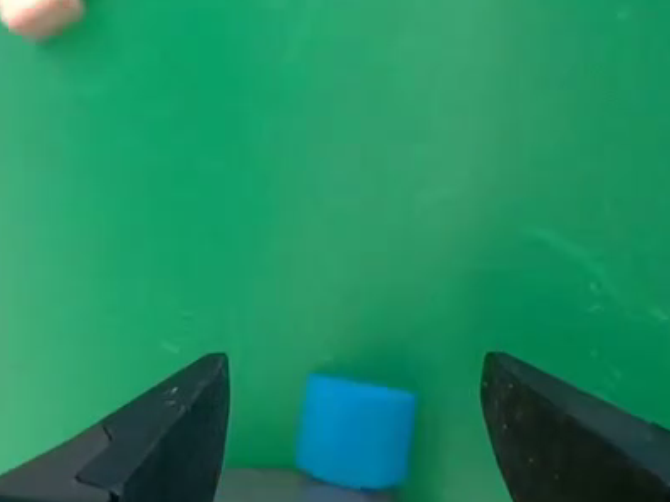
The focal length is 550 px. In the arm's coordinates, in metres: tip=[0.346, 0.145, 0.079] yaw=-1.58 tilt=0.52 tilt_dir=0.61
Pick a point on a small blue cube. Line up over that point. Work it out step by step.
Small blue cube: at (356, 430)
Going straight down, the gripper lands at: (416, 363)
Error right in the picture ≈ -0.017 m
Error up in the picture ≈ -0.020 m
Picture right, in the arm's axes = (cos(yaw), sin(yaw)) = (cos(-1.58), sin(-1.58)) = (-0.009, -1.000)
Picture up, in the arm's axes = (-sin(yaw), cos(yaw)) = (1.000, -0.009)
Move = error right × picture right + error up × picture up = -0.017 × (-0.009, -1.000) + (-0.020) × (1.000, -0.009) = (-0.020, 0.017) m
Goal = tip + move = (0.346, 0.145) + (-0.020, 0.017) = (0.326, 0.162) m
Distance to move = √((-0.020)² + 0.017²) = 0.026 m
Already lined up (within 0.02 m)? 0.026 ≥ 0.02, so no
